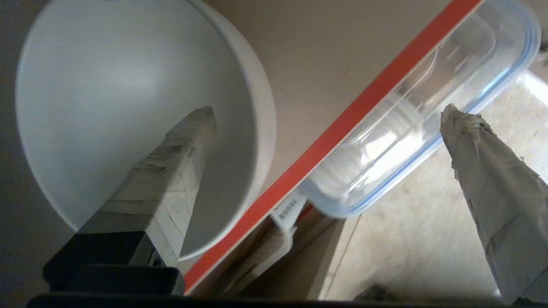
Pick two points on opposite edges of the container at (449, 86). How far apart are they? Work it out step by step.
True span ≈ 30.5 cm
Endpoints: (319, 209), (530, 11)
Span in the image = √((530 − 319)² + (209 − 11)²) = 289 px
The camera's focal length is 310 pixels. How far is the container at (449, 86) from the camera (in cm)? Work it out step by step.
Distance = focal length × true span / span in the image = 310 × 30.5 / 289 = 32.7 cm
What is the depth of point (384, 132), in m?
0.36
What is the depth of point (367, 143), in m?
0.37
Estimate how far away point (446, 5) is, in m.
0.14
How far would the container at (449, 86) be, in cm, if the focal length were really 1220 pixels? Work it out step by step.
Distance = focal length × true span / span in the image = 1220 × 30.5 / 289 = 128.8 cm
